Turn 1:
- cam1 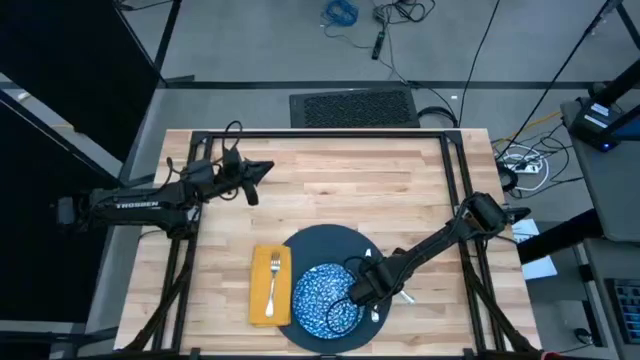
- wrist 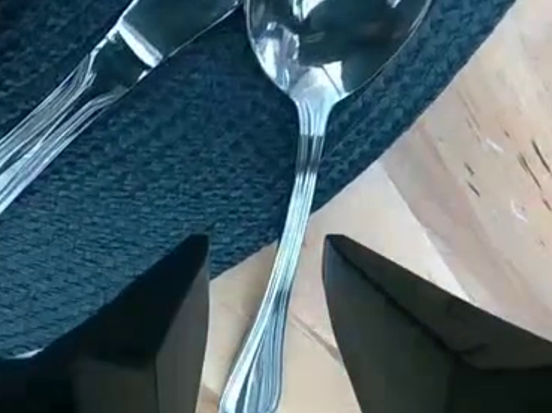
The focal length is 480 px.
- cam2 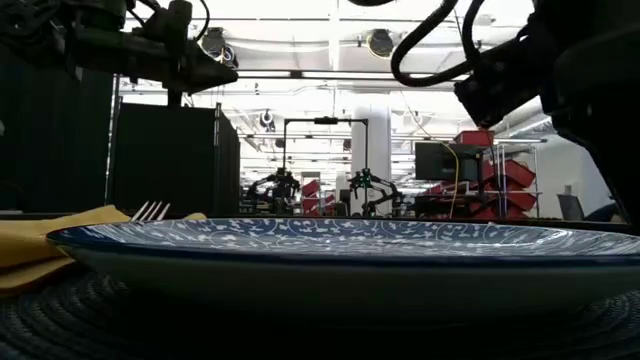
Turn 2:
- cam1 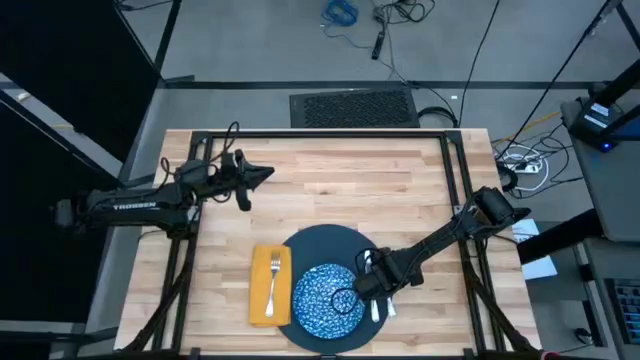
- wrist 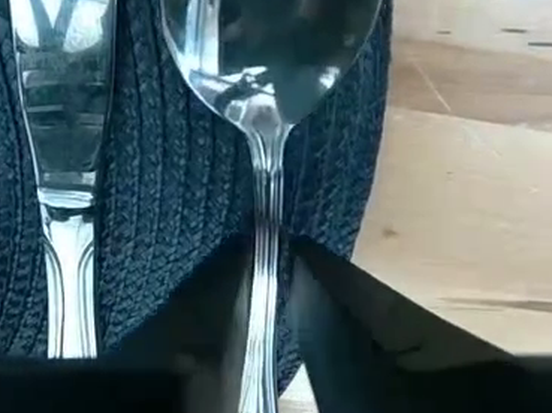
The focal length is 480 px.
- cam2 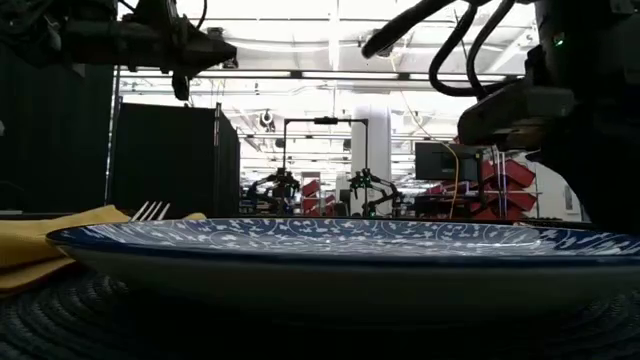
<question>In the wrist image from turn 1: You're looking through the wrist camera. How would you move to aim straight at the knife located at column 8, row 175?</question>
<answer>60 mm to the left; 16 mm up.</answer>
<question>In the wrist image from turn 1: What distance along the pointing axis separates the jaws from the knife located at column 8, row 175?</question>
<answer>Around 7 mm.</answer>
